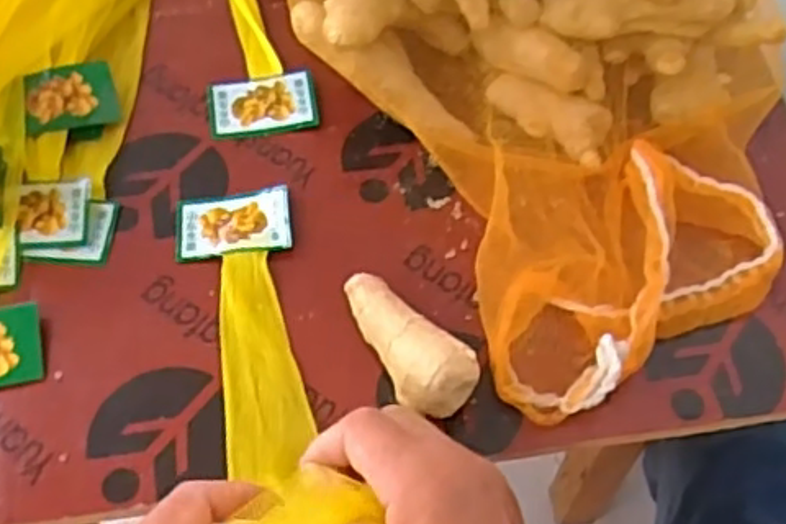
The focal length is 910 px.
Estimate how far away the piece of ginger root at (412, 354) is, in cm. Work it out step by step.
Edges: (343, 290), (473, 391)
Real span ~ 7.9 cm
Apparent span = sqrt((473 - 343)**2 + (391 - 290)**2) = 165 px
Distance from the camera = focal length * real span / apparent span = 910 * 7.9 / 165 = 43.6 cm
